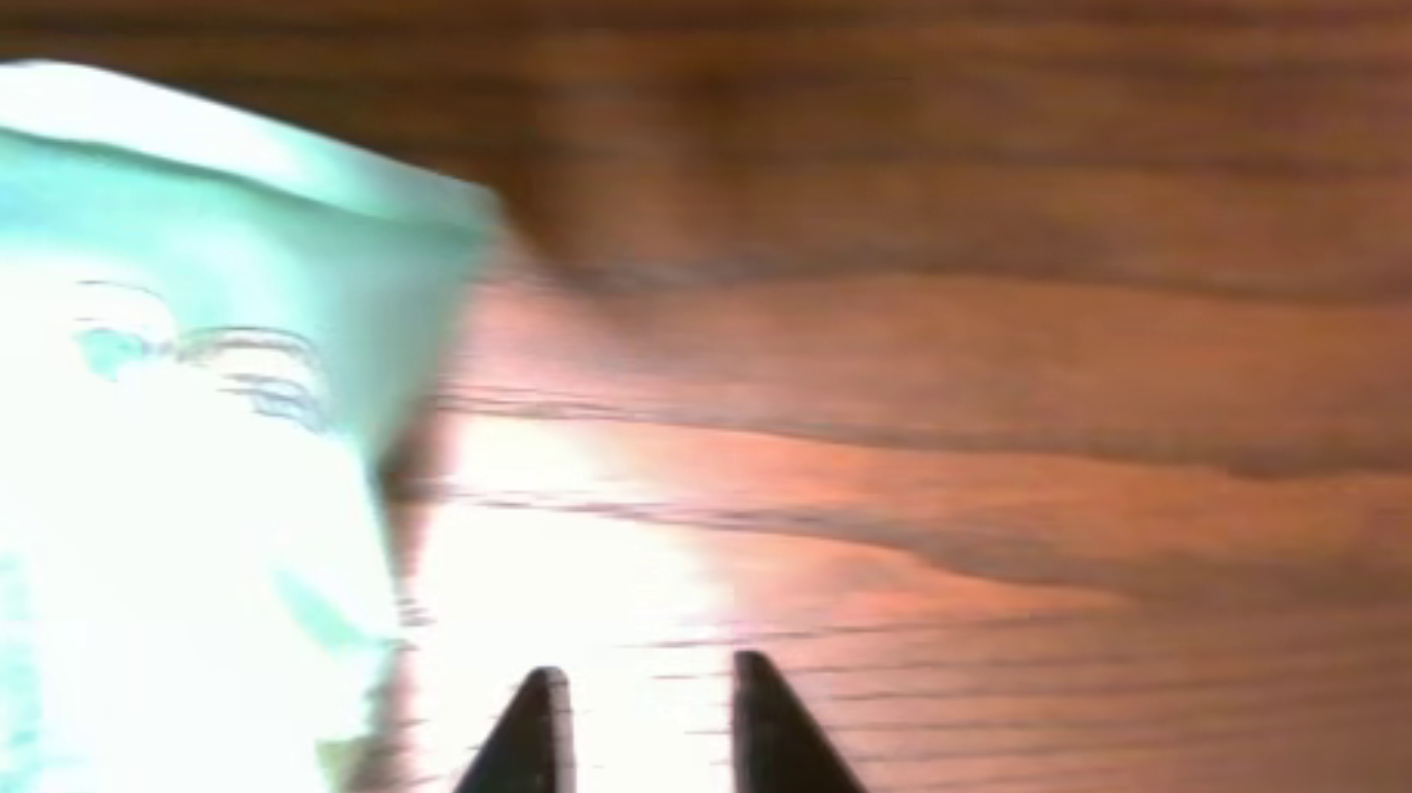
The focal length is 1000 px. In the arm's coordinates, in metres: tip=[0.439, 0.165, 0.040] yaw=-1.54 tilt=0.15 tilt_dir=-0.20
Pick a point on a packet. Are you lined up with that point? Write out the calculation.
Packet: pixel (90, 328)
Spot straight below the gripper: (614, 530)
Gap right in the image ≈ -0.068 m
Gap up in the image ≈ 0.030 m
Image right, in the arm's axes = (cos(yaw), sin(yaw)) = (cos(-1.54), sin(-1.54)) = (0.031, -1.000)
Image up, in the arm's axes = (-sin(yaw), cos(yaw)) = (1.000, 0.031)
Move = gap right × image right + gap up × image up = -0.068 × (0.031, -1.000) + 0.030 × (1.000, 0.031) = (0.028, 0.069) m
New position = tip + move = (0.439, 0.165) + (0.028, 0.069) = (0.467, 0.234) m
Distance to move = √(0.028² + 0.069²) = 0.074 m
Lined up (within 0.02 m)? 0.074 ≥ 0.02, so no
